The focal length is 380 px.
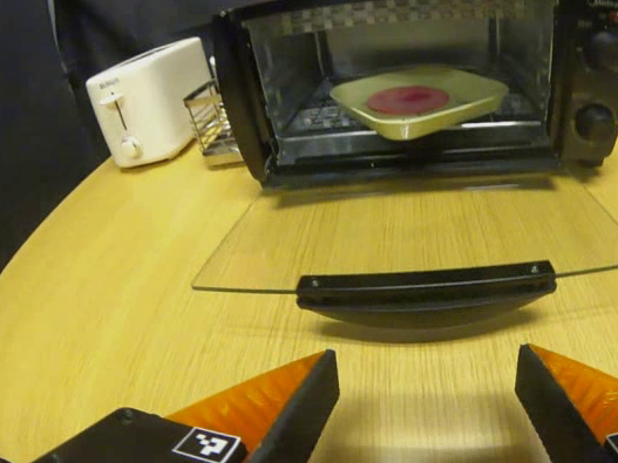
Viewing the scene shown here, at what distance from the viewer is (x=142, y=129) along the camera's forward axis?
44.2cm

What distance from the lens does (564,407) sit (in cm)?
8.3

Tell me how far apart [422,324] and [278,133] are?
23.2 centimetres

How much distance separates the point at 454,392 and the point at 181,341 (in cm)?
17.8

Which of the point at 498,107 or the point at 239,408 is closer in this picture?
the point at 239,408

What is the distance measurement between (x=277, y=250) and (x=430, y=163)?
14.7 centimetres

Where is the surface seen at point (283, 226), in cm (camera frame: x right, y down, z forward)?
(-2.2, -0.4, 31.3)

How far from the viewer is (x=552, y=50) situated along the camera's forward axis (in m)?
0.198

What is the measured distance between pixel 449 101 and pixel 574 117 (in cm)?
10.6

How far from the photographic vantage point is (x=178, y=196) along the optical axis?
402mm

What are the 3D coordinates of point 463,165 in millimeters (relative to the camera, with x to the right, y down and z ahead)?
(123, -60, 277)

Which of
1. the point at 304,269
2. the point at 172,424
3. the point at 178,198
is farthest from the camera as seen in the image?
the point at 178,198

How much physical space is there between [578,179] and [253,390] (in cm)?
30.1

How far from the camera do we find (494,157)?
10.58 inches

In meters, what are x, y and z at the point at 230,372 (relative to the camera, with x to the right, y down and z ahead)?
(-0.054, 0.096, 0.213)

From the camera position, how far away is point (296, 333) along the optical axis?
0.225m

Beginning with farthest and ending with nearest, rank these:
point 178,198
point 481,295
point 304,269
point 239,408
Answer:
point 178,198 → point 304,269 → point 481,295 → point 239,408

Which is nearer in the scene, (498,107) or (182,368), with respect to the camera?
(182,368)

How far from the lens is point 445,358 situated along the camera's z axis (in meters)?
0.181

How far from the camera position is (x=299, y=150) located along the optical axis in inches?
12.95

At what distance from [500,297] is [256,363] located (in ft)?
0.480

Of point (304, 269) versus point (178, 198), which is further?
point (178, 198)

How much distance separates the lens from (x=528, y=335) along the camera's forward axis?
173 mm
